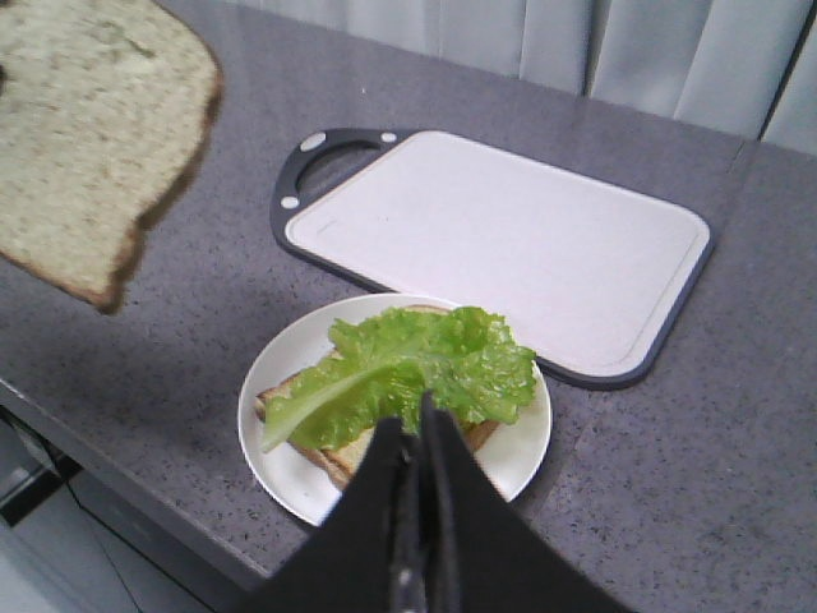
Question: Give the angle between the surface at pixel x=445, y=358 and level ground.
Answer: 19 degrees.

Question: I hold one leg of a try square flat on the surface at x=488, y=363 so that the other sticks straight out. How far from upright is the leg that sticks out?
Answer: 1 degree.

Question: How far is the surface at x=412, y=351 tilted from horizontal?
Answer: 22 degrees.

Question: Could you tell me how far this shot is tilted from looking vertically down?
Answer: 48 degrees.

